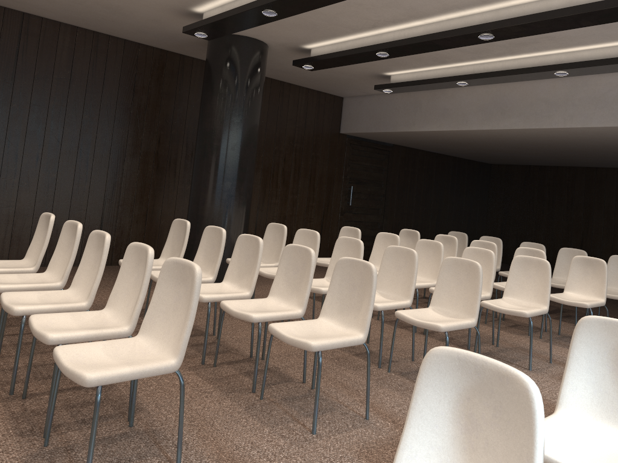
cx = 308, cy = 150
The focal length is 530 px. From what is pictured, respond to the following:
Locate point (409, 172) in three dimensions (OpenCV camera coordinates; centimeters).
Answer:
(219, 50, 1151)

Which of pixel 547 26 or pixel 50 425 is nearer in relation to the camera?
pixel 50 425

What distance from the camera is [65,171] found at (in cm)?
691

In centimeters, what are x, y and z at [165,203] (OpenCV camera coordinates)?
(-212, 79, 782)

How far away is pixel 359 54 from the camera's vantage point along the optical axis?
6097 millimetres

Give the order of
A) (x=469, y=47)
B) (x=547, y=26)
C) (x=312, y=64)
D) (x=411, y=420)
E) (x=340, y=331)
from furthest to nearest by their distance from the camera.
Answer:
(x=312, y=64) → (x=469, y=47) → (x=547, y=26) → (x=340, y=331) → (x=411, y=420)

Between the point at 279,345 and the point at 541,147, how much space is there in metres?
6.66

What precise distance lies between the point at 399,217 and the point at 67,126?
22.8ft

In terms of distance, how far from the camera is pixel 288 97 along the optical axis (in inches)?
366

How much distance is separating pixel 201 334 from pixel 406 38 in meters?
3.51

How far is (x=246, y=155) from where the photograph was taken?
6.64 meters

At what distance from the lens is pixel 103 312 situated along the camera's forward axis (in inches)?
122

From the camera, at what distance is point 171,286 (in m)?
2.71

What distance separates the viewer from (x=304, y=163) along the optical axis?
376 inches

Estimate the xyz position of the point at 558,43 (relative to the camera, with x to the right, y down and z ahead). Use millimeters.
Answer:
(2687, -1151, 5696)

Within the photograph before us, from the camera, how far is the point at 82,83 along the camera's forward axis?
277 inches

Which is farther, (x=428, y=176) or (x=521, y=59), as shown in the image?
(x=428, y=176)

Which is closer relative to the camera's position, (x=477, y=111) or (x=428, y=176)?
(x=477, y=111)

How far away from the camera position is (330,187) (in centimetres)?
998

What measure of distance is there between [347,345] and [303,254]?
927 mm

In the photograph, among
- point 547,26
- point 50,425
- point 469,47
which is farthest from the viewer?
point 469,47

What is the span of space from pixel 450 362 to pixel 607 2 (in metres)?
3.61

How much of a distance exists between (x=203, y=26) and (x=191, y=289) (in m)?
3.72
